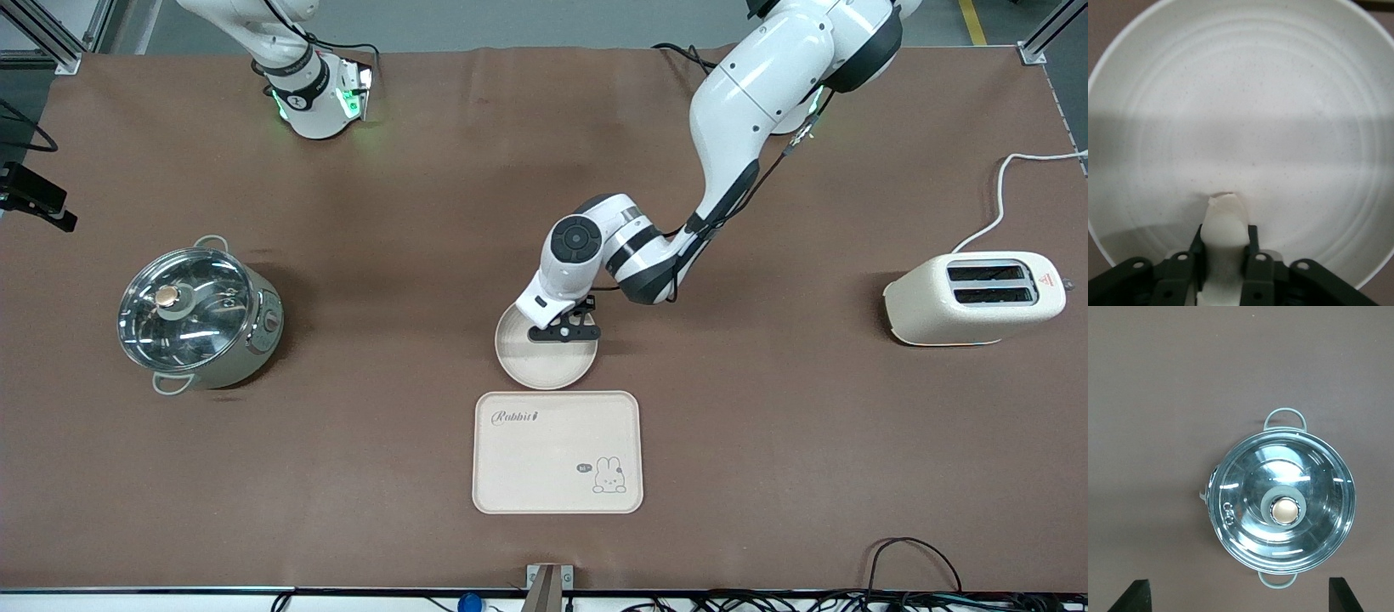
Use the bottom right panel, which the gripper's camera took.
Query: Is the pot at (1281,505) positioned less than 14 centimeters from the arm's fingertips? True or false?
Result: false
